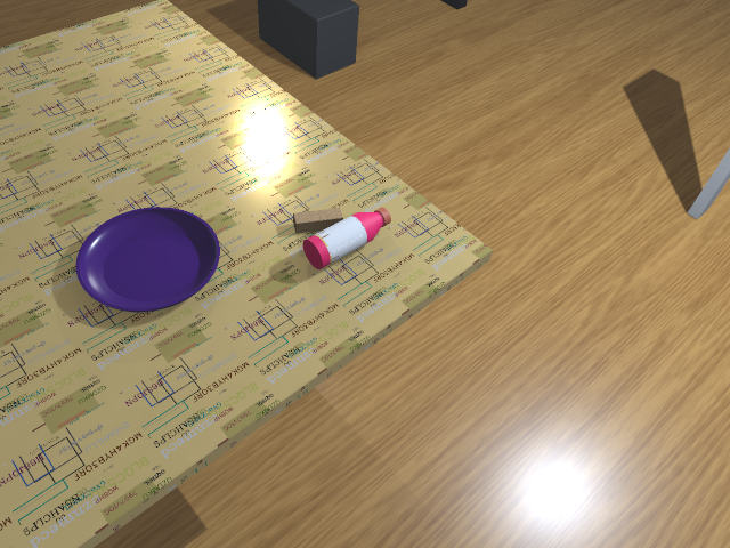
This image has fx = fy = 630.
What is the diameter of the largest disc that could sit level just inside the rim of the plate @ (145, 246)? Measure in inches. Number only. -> 8
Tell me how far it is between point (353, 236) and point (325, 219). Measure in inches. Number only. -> 3
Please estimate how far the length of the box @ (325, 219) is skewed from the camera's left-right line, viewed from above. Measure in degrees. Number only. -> 14
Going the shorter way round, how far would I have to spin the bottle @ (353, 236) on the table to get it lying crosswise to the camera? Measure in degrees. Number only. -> 40
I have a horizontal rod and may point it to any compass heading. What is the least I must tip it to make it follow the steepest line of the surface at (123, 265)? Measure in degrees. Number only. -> 0
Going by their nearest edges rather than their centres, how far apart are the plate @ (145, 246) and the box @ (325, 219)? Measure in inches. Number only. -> 5
